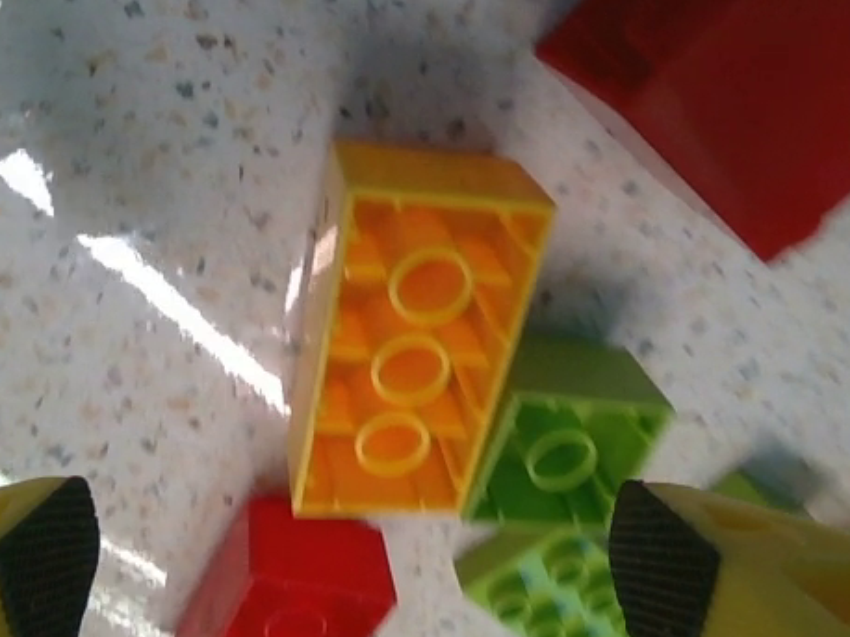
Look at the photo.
If the green brick at 566,442 and the orange brick at 418,357 swapped places, on which side of the orange brick at 418,357 would the green brick at 566,442 then be in the image, left or right?
Left.

In a swap of the orange brick at 418,357 and the green brick at 566,442, is the orange brick at 418,357's trip across the image toward the left or right?
Right.

